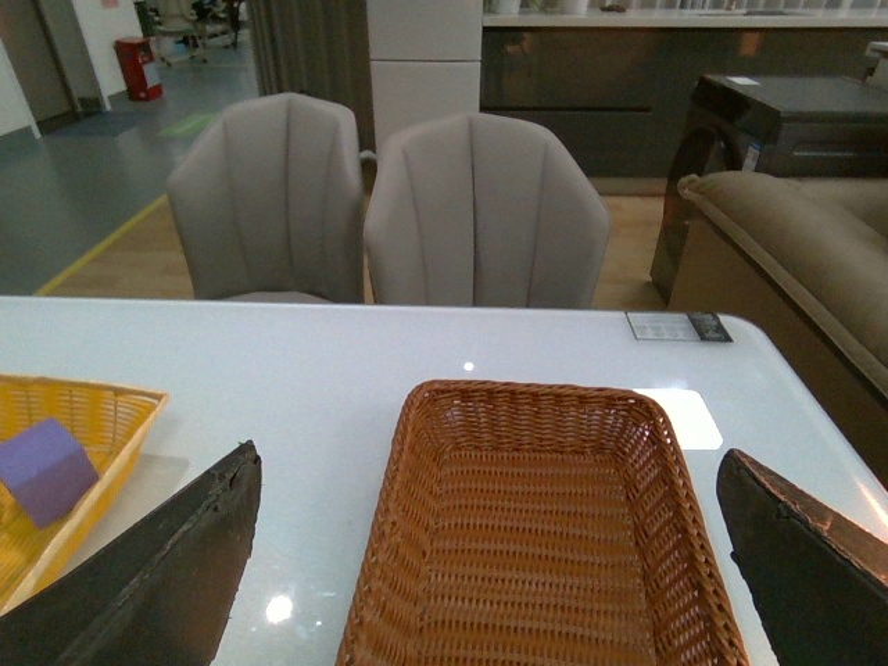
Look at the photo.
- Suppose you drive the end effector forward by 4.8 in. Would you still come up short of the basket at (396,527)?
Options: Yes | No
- Yes
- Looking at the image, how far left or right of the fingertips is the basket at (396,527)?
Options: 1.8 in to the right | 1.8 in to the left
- 1.8 in to the left
